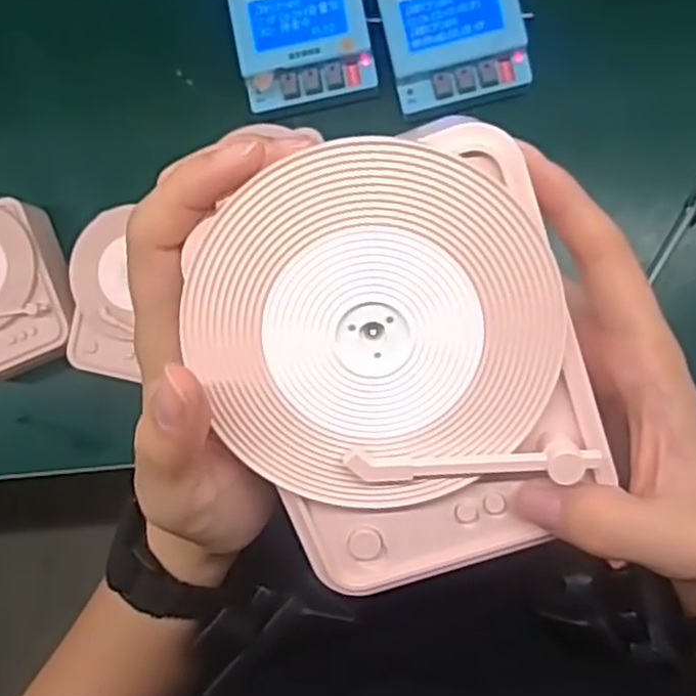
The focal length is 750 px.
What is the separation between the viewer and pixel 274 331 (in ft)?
0.664

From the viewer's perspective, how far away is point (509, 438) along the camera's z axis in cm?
20.9

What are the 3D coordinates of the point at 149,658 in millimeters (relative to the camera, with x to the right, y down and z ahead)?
(-78, 122, 297)

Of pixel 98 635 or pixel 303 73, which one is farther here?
pixel 303 73

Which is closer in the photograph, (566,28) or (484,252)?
(484,252)

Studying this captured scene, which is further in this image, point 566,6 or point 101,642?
point 566,6

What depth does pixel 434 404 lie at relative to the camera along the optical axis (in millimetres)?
207

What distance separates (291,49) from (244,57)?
37 millimetres

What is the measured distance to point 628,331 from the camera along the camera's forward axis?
0.218m

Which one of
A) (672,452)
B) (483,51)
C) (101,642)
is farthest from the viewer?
(483,51)

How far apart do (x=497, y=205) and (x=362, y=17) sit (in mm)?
429

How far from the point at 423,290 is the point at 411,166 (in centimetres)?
3.2

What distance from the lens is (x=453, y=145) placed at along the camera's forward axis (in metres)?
0.189

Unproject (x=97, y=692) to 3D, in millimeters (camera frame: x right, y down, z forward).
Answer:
(-100, 138, 303)

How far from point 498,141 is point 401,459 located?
8.9cm

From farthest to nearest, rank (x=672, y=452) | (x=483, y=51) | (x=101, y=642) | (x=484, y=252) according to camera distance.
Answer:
1. (x=483, y=51)
2. (x=101, y=642)
3. (x=672, y=452)
4. (x=484, y=252)

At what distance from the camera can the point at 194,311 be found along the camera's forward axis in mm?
199

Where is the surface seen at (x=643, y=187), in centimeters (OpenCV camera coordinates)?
(23.8, -12.9, 59.4)

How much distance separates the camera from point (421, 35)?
0.561 meters

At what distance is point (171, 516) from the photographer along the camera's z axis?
8.32 inches

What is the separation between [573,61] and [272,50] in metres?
0.248

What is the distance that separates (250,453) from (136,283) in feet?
0.188

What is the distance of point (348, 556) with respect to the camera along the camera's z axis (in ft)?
0.762
